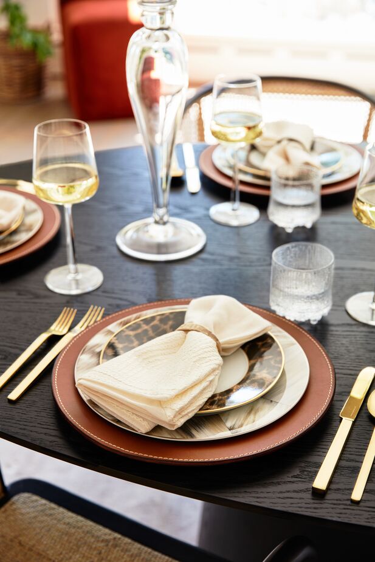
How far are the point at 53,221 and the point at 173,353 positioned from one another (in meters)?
0.55

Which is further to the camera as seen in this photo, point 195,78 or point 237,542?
point 195,78

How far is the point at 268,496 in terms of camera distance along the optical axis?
724mm

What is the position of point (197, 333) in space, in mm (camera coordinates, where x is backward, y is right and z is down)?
(-887, 13, 70)

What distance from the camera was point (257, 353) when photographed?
911mm

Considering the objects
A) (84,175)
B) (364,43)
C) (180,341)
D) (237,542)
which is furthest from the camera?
(364,43)

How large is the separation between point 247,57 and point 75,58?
1487mm

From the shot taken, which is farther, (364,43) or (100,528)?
(364,43)

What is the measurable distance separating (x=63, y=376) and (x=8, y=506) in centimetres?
38

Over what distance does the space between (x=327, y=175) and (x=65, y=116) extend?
3415 millimetres

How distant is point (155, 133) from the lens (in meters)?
1.21

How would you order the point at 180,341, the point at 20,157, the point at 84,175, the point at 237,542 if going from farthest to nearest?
the point at 20,157, the point at 237,542, the point at 84,175, the point at 180,341

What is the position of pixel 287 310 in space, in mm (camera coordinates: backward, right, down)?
(-1048, 157, 47)

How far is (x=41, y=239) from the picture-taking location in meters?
1.25

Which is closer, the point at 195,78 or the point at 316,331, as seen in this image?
the point at 316,331

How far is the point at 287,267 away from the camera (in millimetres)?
1023

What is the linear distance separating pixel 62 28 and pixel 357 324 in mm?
3955

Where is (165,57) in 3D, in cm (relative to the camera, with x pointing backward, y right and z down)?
(-115, -4, -38)

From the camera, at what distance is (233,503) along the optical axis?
72 cm

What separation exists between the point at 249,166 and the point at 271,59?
3909mm

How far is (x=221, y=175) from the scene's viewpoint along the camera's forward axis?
1479 mm

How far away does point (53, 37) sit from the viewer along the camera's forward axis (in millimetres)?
5156

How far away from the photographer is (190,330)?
0.90 metres
